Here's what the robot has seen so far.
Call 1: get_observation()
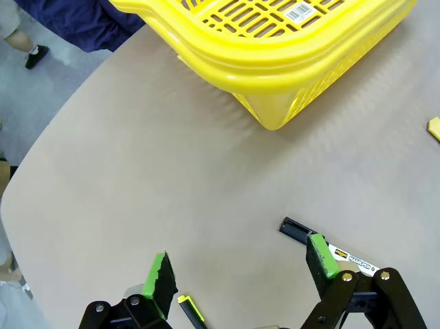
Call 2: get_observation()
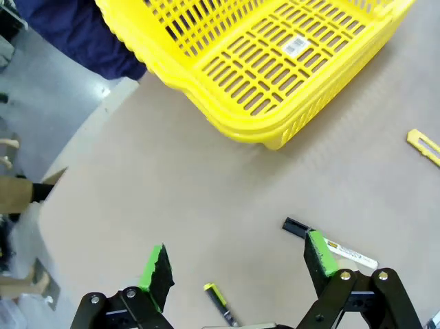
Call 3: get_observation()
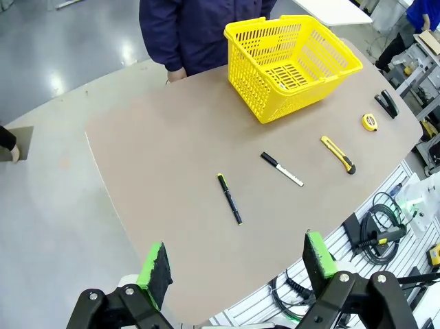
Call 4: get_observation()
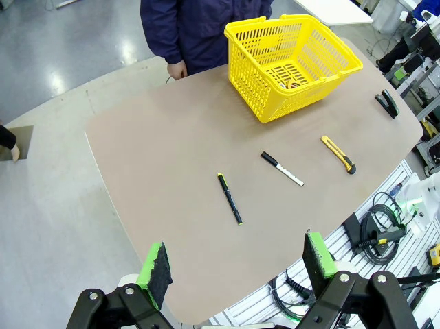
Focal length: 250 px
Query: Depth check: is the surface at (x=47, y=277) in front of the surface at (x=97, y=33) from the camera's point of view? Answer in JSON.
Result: {"estimate": true}
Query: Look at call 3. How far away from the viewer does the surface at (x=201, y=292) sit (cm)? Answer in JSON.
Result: {"estimate_cm": 49.1}
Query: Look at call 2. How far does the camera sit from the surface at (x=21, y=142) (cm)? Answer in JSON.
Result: {"estimate_cm": 191.3}
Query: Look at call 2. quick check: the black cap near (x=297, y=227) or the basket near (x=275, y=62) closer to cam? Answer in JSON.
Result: {"estimate": "black cap"}
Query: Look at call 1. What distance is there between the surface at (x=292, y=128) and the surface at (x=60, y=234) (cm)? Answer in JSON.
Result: {"estimate_cm": 32.3}
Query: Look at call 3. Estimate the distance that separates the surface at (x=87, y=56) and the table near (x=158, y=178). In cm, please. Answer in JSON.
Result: {"estimate_cm": 189.3}
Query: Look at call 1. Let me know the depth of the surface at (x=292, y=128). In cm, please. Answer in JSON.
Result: {"estimate_cm": 24.5}
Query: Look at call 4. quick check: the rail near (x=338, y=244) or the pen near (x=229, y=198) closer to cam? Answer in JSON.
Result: {"estimate": "pen"}
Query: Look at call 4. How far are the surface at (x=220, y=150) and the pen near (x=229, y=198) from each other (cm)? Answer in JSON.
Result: {"estimate_cm": 12.9}
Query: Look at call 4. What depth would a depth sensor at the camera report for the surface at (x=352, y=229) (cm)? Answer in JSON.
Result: {"estimate_cm": 74.2}
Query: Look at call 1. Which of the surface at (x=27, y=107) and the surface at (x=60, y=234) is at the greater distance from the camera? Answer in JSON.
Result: {"estimate": "surface at (x=27, y=107)"}
